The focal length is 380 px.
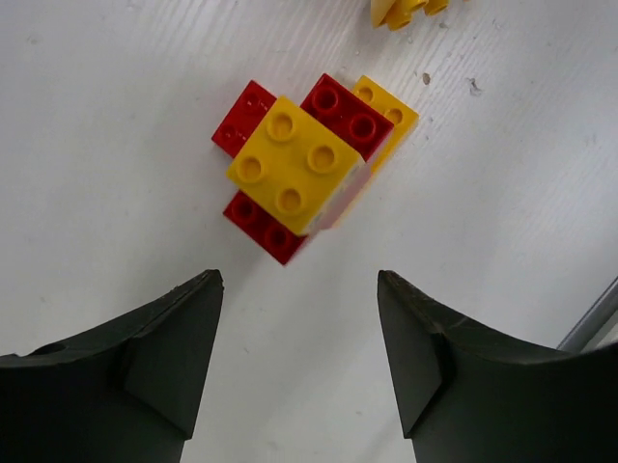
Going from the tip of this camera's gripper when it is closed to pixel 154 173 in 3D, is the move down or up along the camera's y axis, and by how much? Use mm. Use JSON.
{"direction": "up", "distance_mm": 47}

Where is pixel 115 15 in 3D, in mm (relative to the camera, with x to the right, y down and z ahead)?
(-81, -91, 153)

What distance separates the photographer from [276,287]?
8.48 inches

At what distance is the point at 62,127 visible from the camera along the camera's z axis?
16.5 cm

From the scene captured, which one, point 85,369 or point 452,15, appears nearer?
point 85,369

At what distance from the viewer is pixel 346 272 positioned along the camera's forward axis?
0.723 ft

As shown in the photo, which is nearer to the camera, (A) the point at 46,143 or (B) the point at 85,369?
(B) the point at 85,369

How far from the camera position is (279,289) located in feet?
0.710

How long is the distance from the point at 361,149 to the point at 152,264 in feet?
0.422

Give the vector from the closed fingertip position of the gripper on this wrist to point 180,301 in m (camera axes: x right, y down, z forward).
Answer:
(-0.032, 0.002, -0.042)

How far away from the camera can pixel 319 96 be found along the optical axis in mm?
128

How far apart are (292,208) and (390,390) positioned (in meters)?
0.198

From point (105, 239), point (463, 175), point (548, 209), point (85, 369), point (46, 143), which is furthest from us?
point (548, 209)

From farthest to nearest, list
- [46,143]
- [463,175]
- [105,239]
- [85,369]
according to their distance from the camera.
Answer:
[463,175] → [105,239] → [46,143] → [85,369]

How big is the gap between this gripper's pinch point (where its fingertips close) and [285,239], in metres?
0.021

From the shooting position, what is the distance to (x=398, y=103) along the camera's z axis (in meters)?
0.161

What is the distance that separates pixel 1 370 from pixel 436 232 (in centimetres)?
20.9

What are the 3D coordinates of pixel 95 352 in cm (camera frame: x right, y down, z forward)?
(-4.1, 2.2, 7.1)

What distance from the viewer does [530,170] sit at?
219 mm

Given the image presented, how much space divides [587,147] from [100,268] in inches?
11.04

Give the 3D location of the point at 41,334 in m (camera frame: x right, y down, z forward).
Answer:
(-0.144, 0.052, 0.199)

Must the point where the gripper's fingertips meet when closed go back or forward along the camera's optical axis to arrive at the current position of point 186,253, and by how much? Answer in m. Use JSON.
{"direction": "forward", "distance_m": 0.048}

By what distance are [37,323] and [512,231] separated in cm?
27.5

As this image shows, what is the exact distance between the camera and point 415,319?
0.093 metres

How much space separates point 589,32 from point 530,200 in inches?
3.57

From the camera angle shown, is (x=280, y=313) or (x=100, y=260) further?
(x=280, y=313)

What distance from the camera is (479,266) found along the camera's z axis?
0.238 metres
